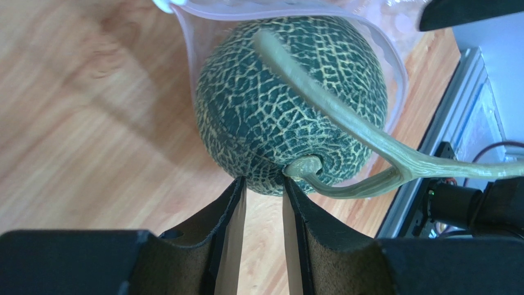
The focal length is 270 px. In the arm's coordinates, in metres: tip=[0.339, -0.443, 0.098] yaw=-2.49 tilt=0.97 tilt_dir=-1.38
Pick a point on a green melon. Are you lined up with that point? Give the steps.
Green melon: at (289, 98)
Going straight down, the gripper lands at: (264, 183)
Offset right in the image ≈ -0.002 m
Offset up in the image ≈ 0.045 m
Image right, in the arm's axes = (cos(yaw), sin(yaw)) = (cos(-2.49), sin(-2.49)) = (-0.795, -0.606)
Image up, in the arm's axes = (-sin(yaw), cos(yaw)) = (0.606, -0.795)
Move = offset right · image right + offset up · image up = -0.002 · (-0.795, -0.606) + 0.045 · (0.606, -0.795) = (0.029, -0.035) m
Goal = tip + move = (0.339, -0.443) + (0.029, -0.035) = (0.368, -0.478) m
Length of the move = √(0.029² + (-0.035)²) = 0.045 m
Lined up (within 0.02 m)? 0.045 ≥ 0.02, so no
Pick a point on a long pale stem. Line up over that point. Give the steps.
Long pale stem: at (369, 141)
Going straight down, the gripper lands at: (264, 183)
Offset right in the image ≈ 0.003 m
Offset up in the image ≈ 0.025 m
Image right, in the arm's axes = (cos(yaw), sin(yaw)) = (cos(-2.49), sin(-2.49)) = (-0.795, -0.606)
Image up, in the arm's axes = (-sin(yaw), cos(yaw)) = (0.606, -0.795)
Move = offset right · image right + offset up · image up = 0.003 · (-0.795, -0.606) + 0.025 · (0.606, -0.795) = (0.013, -0.022) m
Goal = tip + move = (0.339, -0.443) + (0.013, -0.022) = (0.352, -0.465) m
Length of the move = √(0.013² + (-0.022)²) = 0.026 m
Lined up before the move (within 0.02 m)? 0.026 ≥ 0.02, so no
